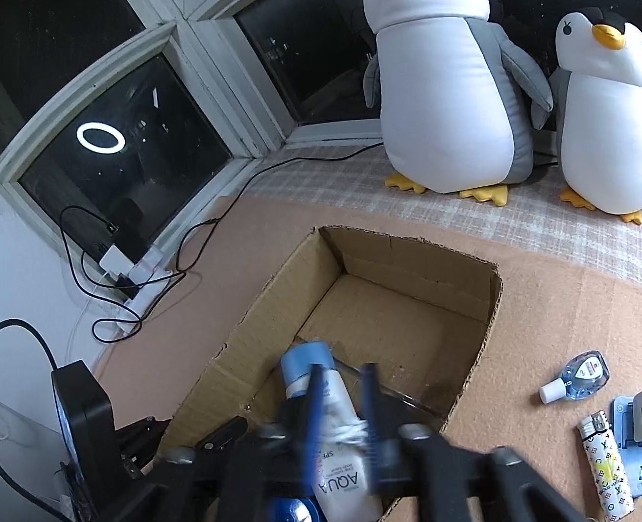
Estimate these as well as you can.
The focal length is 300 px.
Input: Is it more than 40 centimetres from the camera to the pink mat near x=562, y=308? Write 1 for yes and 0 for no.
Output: 0
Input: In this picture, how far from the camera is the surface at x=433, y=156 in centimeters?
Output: 28.1 centimetres
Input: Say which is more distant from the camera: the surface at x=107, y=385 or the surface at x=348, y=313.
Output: the surface at x=107, y=385
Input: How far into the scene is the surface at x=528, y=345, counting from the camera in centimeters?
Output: 18.1 centimetres
